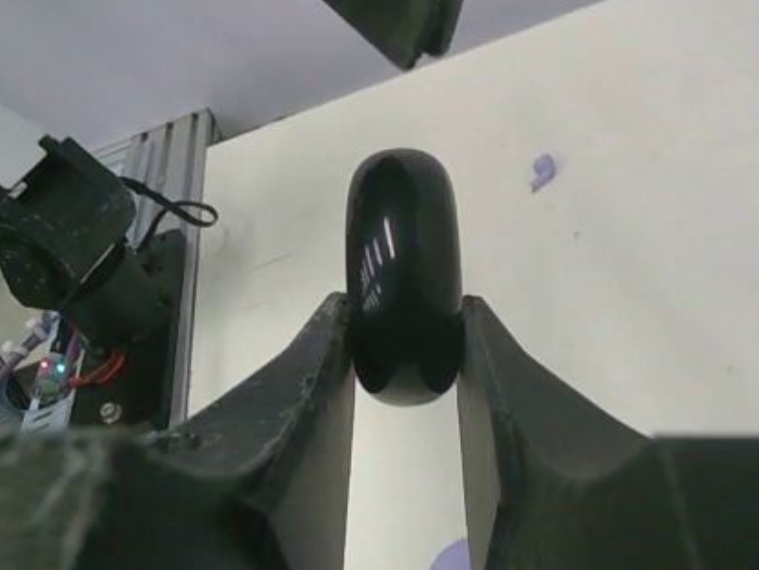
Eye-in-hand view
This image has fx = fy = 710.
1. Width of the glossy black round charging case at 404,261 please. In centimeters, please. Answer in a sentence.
To grasp the glossy black round charging case at 404,261, the gripper must open about 2.1 cm.
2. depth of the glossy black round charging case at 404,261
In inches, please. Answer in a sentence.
The camera sees the glossy black round charging case at 404,261 at a depth of 4.9 in.
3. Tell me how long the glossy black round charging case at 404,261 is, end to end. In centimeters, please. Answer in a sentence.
In the real world, the longest dimension of the glossy black round charging case at 404,261 is about 4.9 cm.
